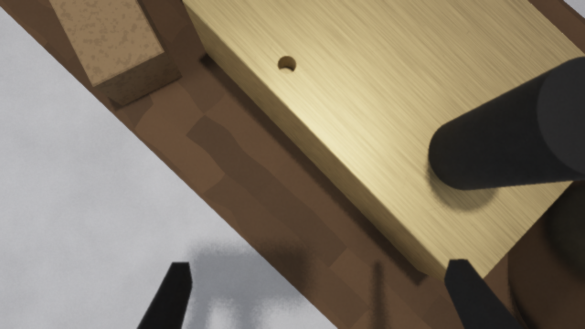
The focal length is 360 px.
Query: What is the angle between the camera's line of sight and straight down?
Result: around 7 degrees
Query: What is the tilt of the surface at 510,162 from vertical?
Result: around 0 degrees
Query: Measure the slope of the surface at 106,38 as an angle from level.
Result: around 0 degrees
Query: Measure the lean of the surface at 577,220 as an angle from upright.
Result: around 1 degree
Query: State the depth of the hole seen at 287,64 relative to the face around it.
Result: around 1 centimeter
